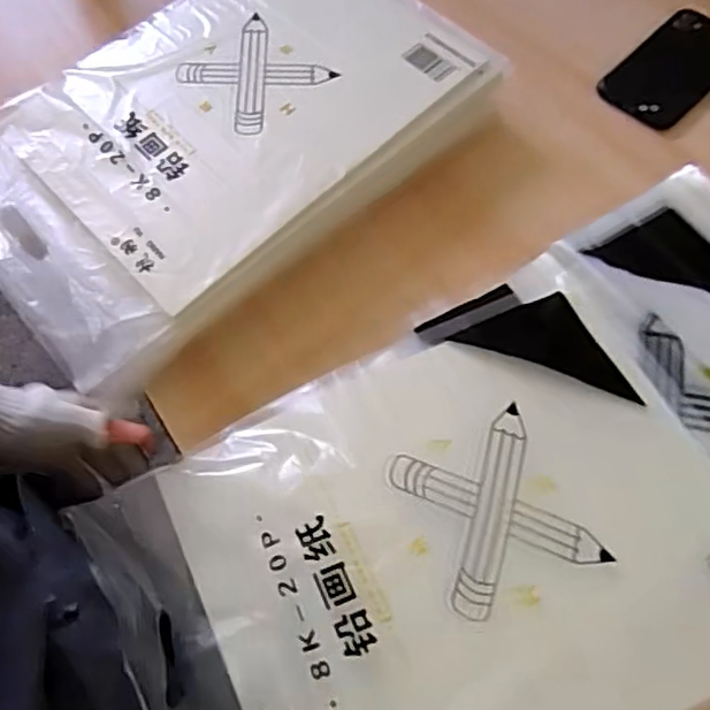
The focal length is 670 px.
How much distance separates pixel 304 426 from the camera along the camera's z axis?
50.4 cm

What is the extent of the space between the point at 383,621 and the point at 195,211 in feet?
1.058

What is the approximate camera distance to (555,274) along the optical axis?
591mm

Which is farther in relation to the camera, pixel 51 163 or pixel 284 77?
pixel 284 77

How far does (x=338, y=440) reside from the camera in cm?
49.7

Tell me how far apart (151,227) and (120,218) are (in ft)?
0.090

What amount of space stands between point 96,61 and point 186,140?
13.6 cm

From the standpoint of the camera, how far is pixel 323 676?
0.457 metres

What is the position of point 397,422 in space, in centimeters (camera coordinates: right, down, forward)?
(2.4, 4.4, 50.6)

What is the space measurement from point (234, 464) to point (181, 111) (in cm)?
30.5

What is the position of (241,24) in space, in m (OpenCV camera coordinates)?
(-0.107, -0.312, 0.590)

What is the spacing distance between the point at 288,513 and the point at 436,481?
103mm

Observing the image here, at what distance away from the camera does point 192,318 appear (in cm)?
50.4

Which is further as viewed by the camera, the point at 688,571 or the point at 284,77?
the point at 284,77

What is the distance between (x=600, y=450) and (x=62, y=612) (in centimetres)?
37.2

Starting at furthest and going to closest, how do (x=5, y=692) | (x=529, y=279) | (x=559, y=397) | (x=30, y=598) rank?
(x=529, y=279) → (x=559, y=397) → (x=30, y=598) → (x=5, y=692)

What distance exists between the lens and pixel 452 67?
0.595 metres

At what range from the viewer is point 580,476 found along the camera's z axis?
1.695 feet

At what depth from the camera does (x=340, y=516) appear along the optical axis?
1.556ft

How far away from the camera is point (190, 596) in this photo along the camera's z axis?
1.582ft

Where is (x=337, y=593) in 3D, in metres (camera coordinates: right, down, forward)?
(-0.018, 0.151, 0.467)

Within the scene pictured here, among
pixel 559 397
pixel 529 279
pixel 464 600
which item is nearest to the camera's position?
pixel 464 600
